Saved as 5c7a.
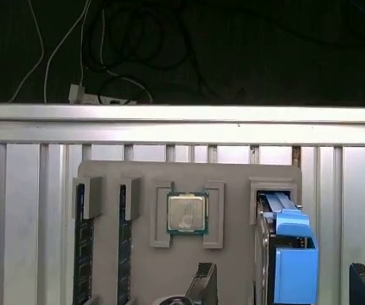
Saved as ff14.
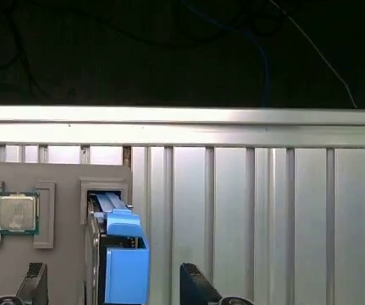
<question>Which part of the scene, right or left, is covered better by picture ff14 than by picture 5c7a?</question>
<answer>Right</answer>
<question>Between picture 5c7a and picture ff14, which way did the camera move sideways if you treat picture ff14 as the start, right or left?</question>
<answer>Left</answer>
